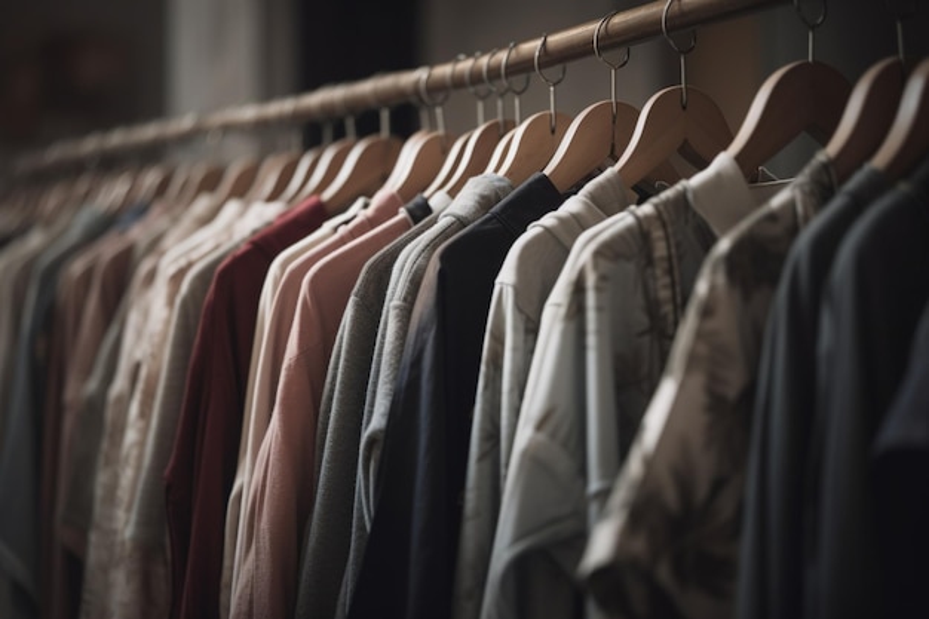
[request] What is the longest dimension of the hanger hook at x=607, y=63? [m] Round it.
[reply] roughly 0.1 metres
[request] What's the distance to the hanger hook at x=607, y=63 from the camera position? [m] Round it.
[reply] roughly 1.8 metres
[request] Not the pixel distance, the real one: how far is the hanger hook at x=607, y=63 from the pink shirt at x=278, y=352? [m] Round it.
[reply] roughly 0.5 metres
[request] What's the straight distance from the wooden hanger at x=594, y=129 over to the hanging shirt at x=394, y=349? [m] Round it.
[reply] roughly 0.3 metres
